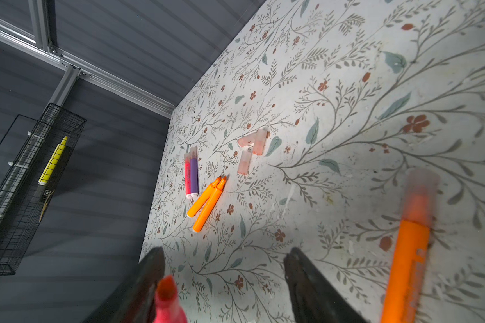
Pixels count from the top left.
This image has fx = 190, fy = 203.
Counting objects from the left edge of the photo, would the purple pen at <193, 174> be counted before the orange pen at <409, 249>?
yes
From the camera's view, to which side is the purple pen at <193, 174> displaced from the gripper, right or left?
left
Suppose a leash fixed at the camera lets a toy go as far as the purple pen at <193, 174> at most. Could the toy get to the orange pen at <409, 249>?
yes
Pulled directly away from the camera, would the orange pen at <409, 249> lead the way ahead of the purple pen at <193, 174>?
no
